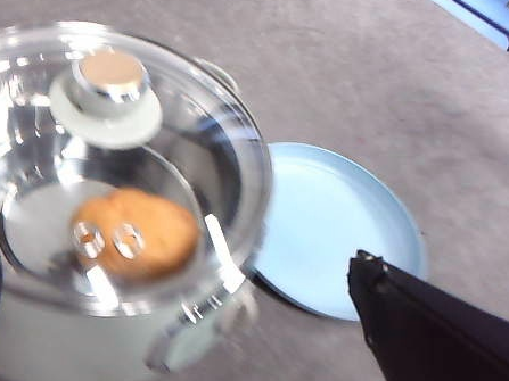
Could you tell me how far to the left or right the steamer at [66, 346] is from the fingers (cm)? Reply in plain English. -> Around 6.2 cm left.
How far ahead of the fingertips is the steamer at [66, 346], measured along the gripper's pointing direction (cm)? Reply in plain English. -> Around 12.1 cm to go.
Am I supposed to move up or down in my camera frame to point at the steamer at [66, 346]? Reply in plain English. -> Down, in the camera frame.
